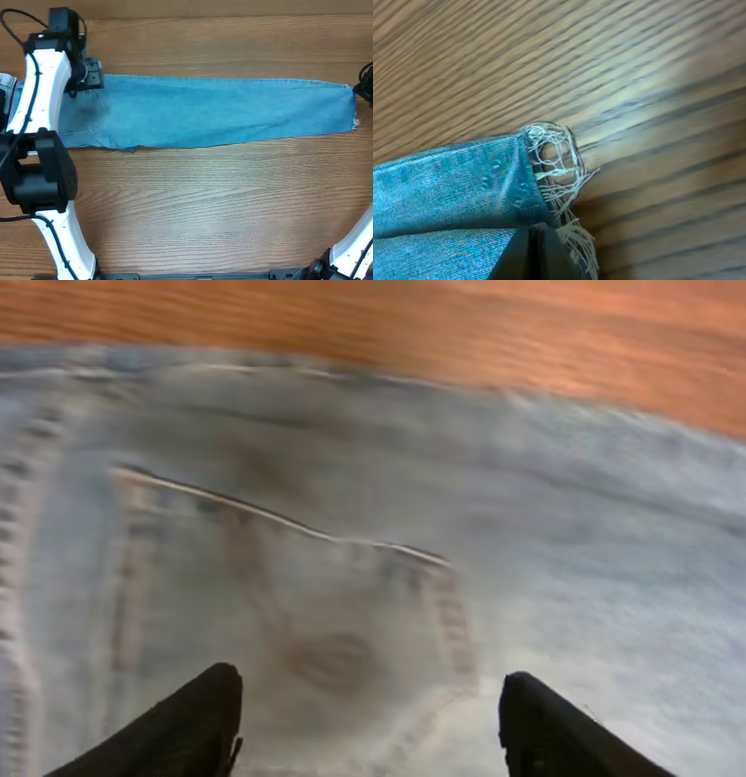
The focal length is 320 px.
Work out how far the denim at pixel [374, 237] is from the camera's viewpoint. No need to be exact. About 7 in
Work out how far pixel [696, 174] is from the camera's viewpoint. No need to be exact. About 5 in
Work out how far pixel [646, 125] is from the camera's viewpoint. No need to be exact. About 5 in
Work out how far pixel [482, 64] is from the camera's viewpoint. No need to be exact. About 6 in
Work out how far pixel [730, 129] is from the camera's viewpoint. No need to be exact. About 4 in
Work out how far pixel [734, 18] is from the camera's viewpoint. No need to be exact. About 4 in
